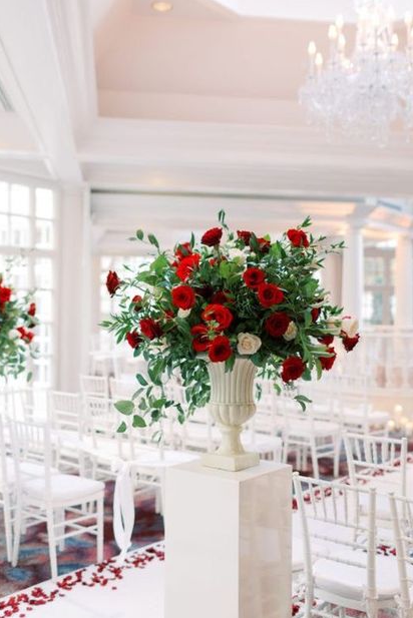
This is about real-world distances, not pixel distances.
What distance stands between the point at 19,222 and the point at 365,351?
16.4ft

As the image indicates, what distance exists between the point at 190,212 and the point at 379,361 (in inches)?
132

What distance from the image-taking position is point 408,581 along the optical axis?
2613 mm

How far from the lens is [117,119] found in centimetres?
713

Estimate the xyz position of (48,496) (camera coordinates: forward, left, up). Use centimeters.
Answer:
(418, 94, -112)

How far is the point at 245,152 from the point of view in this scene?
728 centimetres

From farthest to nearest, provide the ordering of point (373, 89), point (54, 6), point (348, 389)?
point (348, 389) > point (373, 89) > point (54, 6)

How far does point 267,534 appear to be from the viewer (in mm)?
2358

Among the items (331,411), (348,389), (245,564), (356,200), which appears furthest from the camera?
(356,200)

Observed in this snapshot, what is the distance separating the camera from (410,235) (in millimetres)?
13531

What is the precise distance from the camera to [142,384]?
2319 mm

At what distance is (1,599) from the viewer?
12.6 ft

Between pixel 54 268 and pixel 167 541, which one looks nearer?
pixel 167 541

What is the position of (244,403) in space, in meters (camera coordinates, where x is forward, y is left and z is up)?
(2.39, -0.13, -0.32)

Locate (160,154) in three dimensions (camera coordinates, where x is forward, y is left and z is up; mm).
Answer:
(7270, 474, 1607)

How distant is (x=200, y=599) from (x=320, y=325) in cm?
100

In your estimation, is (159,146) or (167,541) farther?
(159,146)

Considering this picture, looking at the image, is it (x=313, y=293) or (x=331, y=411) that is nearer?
(x=313, y=293)

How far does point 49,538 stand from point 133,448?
108 cm

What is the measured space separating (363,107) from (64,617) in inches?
167

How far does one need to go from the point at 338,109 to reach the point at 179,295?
399 cm

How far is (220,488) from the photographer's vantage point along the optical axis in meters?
2.27

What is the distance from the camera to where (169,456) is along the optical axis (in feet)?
17.0
